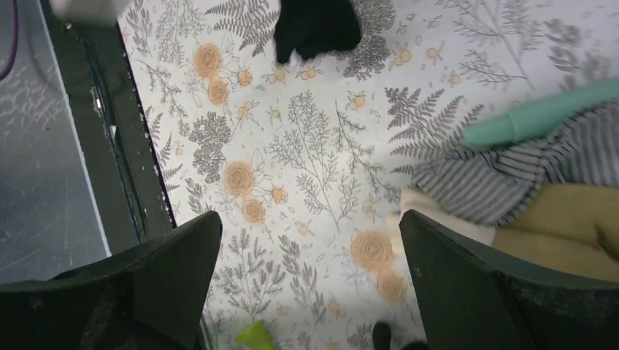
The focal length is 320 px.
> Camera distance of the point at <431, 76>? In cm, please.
Roughly 29.7 centimetres from the viewpoint.
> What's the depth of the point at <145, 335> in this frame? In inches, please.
I'd estimate 3.3 inches.
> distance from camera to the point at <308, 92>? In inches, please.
That's 13.3 inches.
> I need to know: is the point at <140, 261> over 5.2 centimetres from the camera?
Yes.
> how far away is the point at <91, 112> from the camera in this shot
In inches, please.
That's 17.2 inches.
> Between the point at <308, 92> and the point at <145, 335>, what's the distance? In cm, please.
They're about 29.0 centimetres apart.
